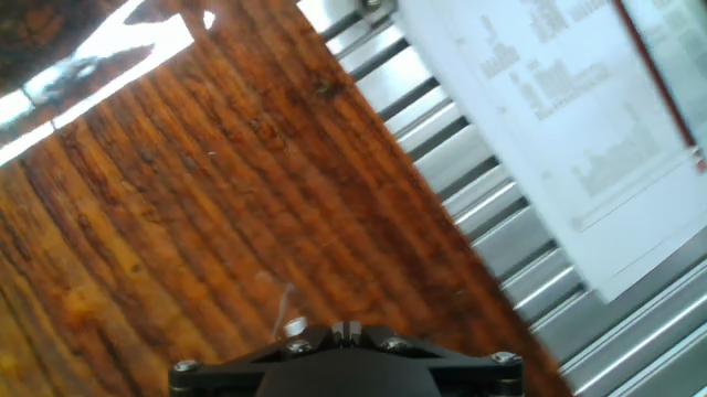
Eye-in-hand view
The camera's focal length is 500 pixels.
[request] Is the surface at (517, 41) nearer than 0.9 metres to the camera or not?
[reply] yes
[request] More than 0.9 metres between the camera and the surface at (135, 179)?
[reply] no
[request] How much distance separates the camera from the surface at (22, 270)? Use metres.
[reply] 0.363 metres
